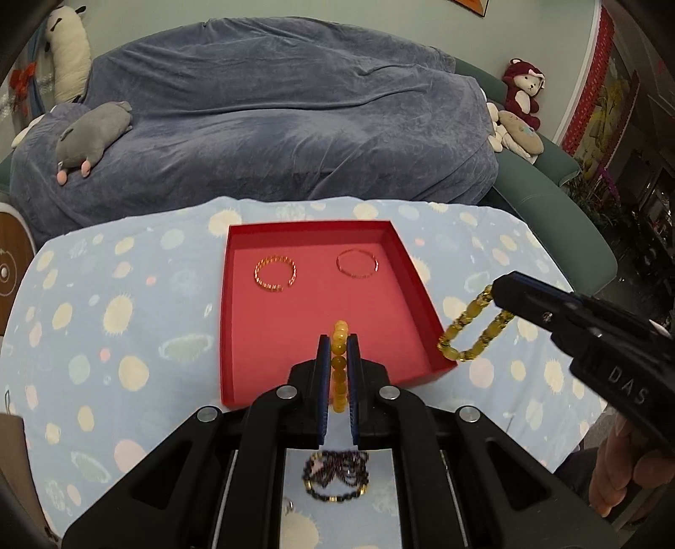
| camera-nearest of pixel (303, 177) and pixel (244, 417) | pixel (244, 417) |
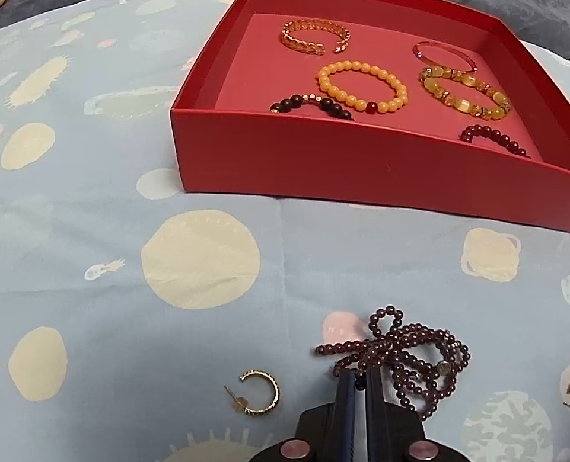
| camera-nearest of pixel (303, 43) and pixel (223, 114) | pixel (223, 114) |
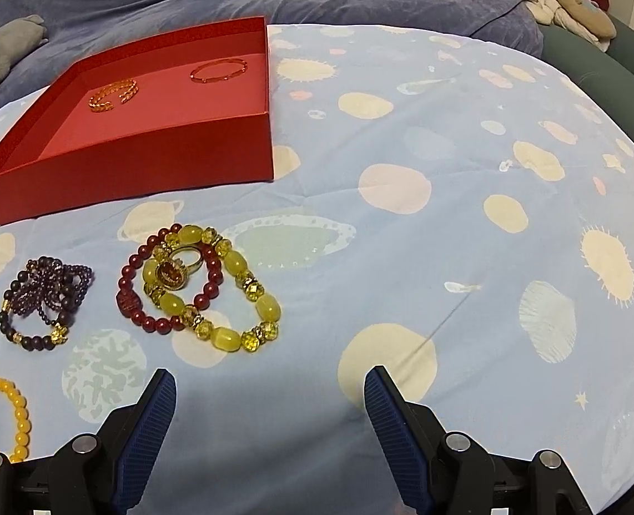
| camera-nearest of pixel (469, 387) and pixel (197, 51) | pixel (469, 387) |
